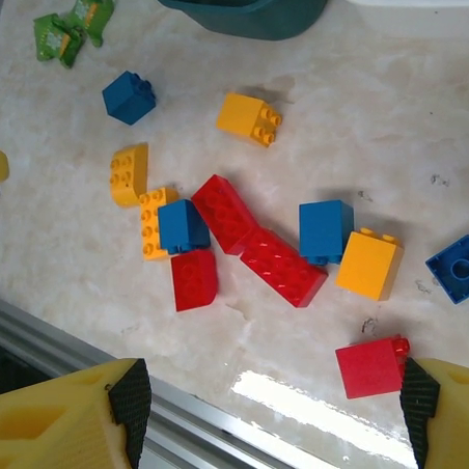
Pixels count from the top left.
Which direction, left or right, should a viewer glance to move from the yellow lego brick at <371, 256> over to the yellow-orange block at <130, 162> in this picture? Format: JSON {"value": "left"}
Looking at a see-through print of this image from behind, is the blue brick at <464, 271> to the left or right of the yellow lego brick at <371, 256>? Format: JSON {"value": "left"}
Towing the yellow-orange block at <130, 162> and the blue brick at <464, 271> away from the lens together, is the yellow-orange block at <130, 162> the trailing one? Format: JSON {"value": "no"}
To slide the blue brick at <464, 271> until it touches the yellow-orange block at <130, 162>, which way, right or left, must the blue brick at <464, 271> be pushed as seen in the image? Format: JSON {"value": "left"}
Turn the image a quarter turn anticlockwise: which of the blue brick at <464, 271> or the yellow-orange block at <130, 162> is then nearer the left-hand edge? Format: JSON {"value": "the yellow-orange block"}
